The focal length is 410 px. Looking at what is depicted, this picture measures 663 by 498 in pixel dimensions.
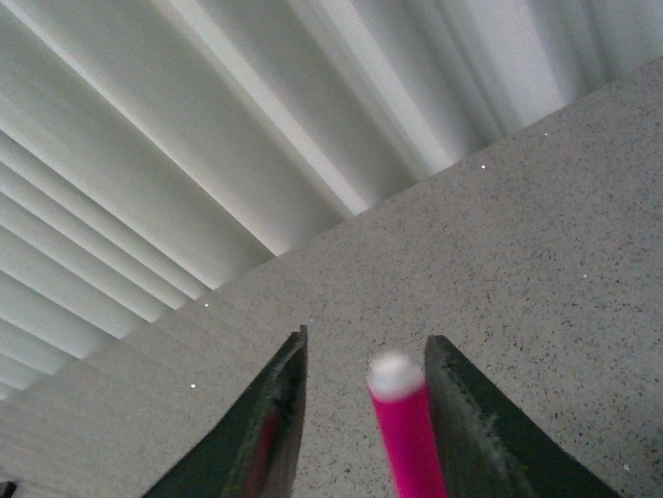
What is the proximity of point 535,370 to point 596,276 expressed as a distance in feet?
0.25

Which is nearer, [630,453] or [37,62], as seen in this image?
[630,453]

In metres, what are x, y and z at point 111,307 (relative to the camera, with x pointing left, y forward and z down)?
(0.372, 0.693, 0.091)

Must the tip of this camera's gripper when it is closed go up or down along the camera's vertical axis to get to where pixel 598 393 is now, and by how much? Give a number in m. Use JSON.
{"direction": "down", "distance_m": 0.054}

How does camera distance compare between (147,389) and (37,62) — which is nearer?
(37,62)

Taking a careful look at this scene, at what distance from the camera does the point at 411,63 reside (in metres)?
0.40

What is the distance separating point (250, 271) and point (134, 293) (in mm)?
223

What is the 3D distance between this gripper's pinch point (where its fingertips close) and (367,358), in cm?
25.5

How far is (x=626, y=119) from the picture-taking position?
337 mm

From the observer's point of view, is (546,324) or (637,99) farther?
(637,99)

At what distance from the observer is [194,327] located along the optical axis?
58.3 cm

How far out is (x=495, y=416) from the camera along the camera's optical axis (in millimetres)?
71

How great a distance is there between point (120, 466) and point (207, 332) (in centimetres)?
18.0

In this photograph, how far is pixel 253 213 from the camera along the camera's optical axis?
52.7 cm

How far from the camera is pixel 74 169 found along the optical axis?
1.593 ft

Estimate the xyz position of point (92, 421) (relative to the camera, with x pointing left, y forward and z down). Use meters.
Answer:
(0.347, 0.594, 0.244)

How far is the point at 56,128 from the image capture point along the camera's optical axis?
460 mm

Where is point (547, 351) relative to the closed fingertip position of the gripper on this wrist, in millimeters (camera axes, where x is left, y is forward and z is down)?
(-127, 155, 38)

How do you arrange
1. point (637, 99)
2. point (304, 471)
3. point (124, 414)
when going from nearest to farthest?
point (304, 471)
point (637, 99)
point (124, 414)

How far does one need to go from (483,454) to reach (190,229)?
1.816ft

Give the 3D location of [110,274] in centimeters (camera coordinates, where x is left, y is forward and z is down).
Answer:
(34.4, 63.8, 3.2)

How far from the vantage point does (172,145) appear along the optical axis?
460 mm

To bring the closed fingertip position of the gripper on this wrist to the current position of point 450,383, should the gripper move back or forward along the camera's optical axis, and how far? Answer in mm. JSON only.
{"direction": "back", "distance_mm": 19}

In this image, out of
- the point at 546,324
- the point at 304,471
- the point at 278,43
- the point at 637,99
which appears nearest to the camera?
the point at 546,324

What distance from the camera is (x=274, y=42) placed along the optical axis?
16.08 inches

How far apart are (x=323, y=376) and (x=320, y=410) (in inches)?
1.26
